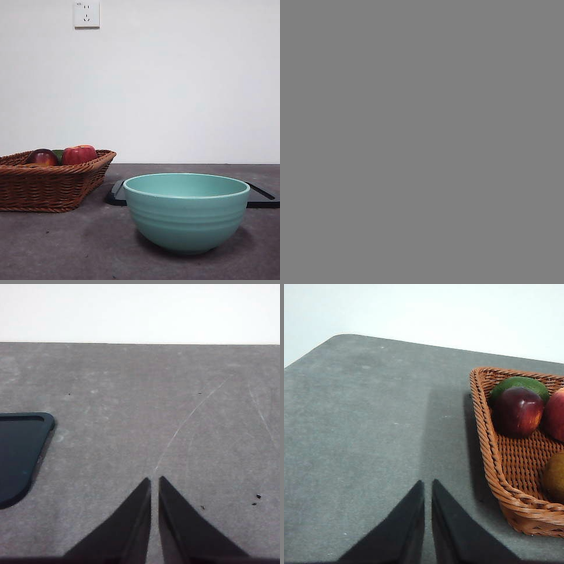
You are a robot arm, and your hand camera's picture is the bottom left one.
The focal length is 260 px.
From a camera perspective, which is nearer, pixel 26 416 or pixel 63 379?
pixel 26 416

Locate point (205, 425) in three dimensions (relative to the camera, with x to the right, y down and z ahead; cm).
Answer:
(9.5, 0.3, 37.6)

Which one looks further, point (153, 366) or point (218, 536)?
point (153, 366)

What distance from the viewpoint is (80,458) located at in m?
0.317

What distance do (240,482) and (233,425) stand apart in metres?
0.116

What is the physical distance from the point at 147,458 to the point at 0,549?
0.166 meters

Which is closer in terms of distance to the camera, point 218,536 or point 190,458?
point 218,536

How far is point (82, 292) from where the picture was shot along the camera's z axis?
625 millimetres

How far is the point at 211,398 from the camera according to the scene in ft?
1.476

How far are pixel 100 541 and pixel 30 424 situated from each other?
0.327 metres

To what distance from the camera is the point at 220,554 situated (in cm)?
6.5

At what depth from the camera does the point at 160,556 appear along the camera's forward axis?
0.216 metres

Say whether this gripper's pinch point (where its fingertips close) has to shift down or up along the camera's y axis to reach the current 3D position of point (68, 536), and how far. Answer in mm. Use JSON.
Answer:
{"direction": "down", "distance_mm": 68}

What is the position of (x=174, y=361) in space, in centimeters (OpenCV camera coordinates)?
(7.8, -14.3, 59.6)

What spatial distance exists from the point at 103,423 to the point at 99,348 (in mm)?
337

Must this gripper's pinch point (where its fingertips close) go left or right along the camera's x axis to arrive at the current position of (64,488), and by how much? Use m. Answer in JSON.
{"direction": "left", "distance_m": 0.085}

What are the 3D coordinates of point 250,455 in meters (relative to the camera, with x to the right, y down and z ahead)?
(0.139, 0.039, 0.324)

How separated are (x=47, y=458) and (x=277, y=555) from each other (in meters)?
0.254

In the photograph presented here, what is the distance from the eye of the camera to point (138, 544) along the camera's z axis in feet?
0.280

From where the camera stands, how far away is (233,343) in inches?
27.48

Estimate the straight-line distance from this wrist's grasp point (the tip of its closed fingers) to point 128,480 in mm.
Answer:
168

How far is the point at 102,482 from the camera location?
0.936 feet

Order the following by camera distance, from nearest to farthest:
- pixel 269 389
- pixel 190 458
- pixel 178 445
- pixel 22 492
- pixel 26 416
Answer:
pixel 22 492 → pixel 190 458 → pixel 178 445 → pixel 26 416 → pixel 269 389

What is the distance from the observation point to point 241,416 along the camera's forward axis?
401 millimetres

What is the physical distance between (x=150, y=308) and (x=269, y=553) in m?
0.588

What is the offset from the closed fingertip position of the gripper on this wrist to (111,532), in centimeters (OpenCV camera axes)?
(-1.5, 0.2, -4.5)

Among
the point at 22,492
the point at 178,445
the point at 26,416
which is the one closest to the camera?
the point at 22,492
